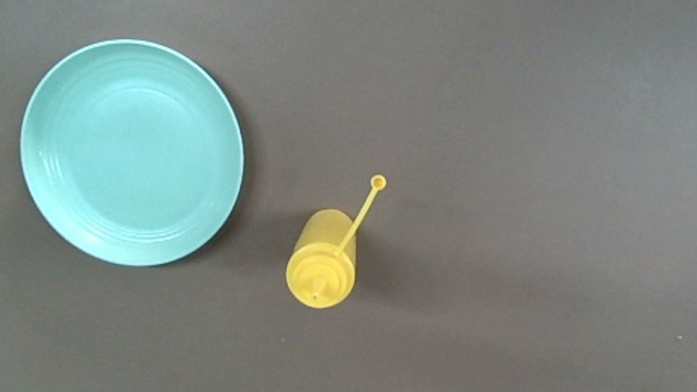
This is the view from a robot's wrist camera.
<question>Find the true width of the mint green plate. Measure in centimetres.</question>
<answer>19.6 cm</answer>
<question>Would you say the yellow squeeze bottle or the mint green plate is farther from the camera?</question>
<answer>The mint green plate is deeper.</answer>
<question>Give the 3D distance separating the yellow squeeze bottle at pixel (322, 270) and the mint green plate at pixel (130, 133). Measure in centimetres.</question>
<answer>24.7 cm</answer>
